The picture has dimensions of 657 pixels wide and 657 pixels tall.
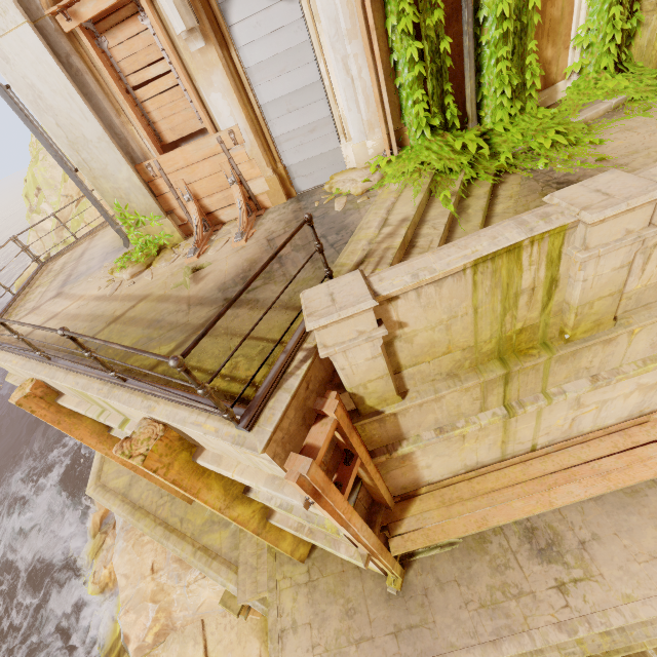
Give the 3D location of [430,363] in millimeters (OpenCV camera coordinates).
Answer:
(1112, 386, 3576)

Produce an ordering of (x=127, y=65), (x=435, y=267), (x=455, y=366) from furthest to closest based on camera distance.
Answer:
(x=127, y=65), (x=455, y=366), (x=435, y=267)

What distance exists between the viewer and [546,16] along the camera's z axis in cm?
602

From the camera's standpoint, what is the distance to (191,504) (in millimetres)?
8977

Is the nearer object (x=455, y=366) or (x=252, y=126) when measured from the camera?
(x=455, y=366)

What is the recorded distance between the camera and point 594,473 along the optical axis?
15.3 ft

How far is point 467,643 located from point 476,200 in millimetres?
6942

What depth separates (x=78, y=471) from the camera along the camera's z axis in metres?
16.1

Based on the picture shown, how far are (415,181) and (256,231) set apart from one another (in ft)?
9.94

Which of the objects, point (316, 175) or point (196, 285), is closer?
point (196, 285)

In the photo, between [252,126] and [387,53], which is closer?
[387,53]

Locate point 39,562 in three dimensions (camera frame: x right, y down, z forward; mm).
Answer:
(-11628, 9398, 13219)

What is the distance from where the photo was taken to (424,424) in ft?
13.5

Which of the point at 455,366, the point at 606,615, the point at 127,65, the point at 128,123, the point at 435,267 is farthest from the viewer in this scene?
the point at 128,123

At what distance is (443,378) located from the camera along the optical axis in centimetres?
376

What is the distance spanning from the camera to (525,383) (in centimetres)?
391

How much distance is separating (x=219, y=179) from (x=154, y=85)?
68.4 inches

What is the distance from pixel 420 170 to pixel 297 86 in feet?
8.67

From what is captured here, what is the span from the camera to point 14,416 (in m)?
21.6

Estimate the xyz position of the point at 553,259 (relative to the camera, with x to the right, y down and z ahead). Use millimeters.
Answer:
(2022, -622, 2947)

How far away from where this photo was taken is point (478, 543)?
596cm

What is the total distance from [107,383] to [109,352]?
2.83 feet

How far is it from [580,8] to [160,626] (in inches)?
633
